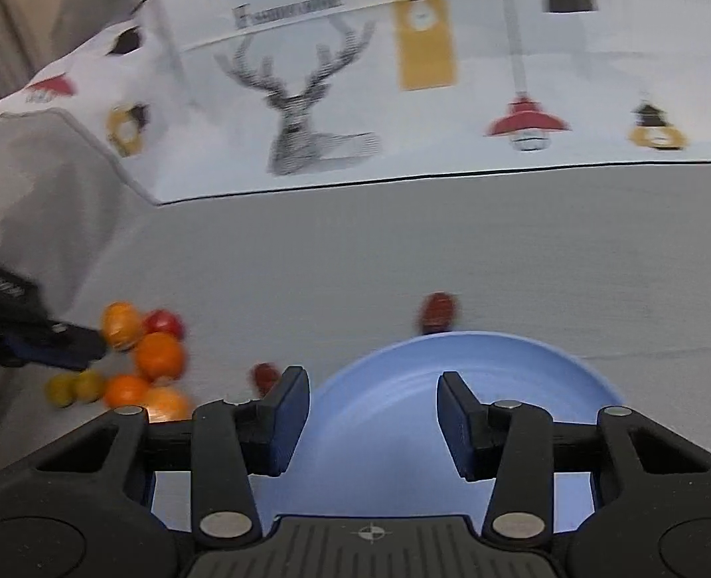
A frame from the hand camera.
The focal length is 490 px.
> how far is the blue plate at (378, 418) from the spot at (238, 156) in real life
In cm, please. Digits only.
38.2
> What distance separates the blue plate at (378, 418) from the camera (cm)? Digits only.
28.0
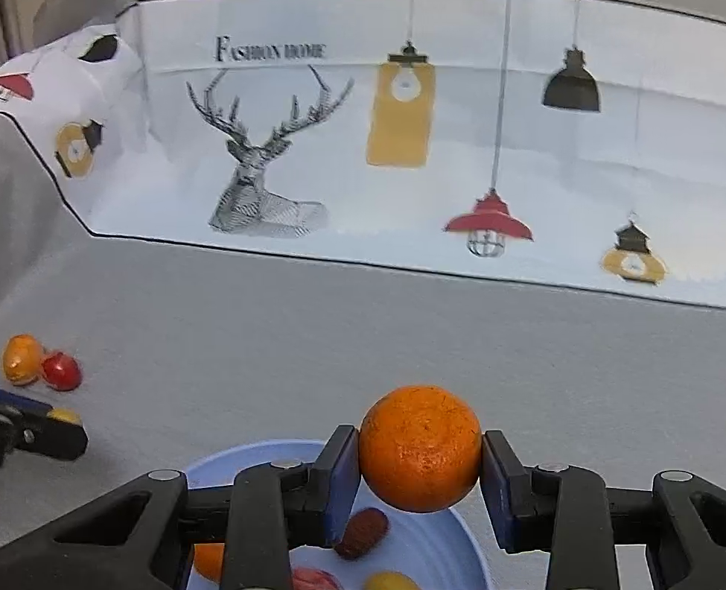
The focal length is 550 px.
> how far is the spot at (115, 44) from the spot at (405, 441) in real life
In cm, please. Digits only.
66.7
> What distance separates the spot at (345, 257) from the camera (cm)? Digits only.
49.5
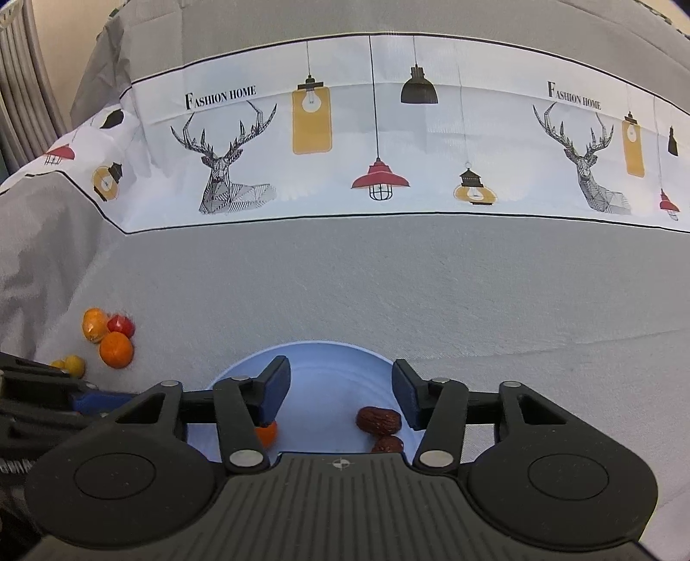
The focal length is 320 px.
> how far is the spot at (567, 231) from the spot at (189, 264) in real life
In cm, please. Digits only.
50.8
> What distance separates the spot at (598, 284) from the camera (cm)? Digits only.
29.9
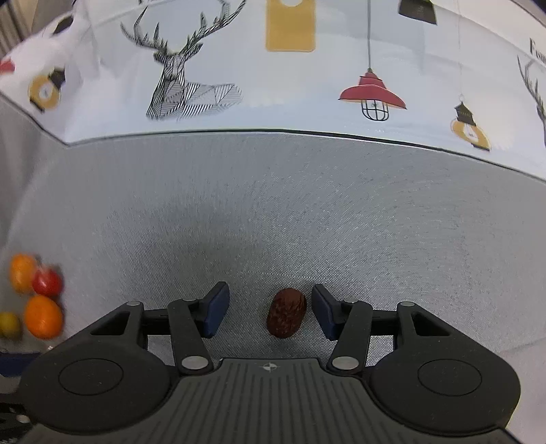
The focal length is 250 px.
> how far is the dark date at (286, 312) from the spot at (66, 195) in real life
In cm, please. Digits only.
26.8
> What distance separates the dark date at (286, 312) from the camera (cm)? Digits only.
14.6
